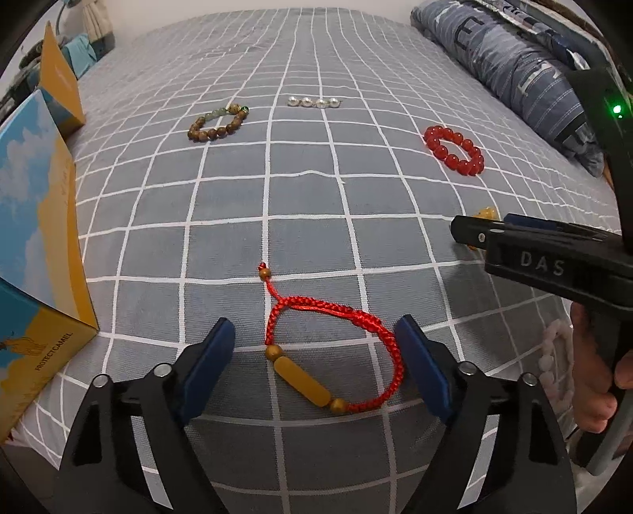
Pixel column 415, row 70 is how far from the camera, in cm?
38.9 centimetres.
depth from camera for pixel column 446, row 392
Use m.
0.061 metres.
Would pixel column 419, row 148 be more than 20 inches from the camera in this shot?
Nope.
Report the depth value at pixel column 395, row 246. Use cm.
14.1 centimetres.
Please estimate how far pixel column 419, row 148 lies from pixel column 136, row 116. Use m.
0.337 metres.
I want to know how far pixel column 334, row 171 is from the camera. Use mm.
166 millimetres.
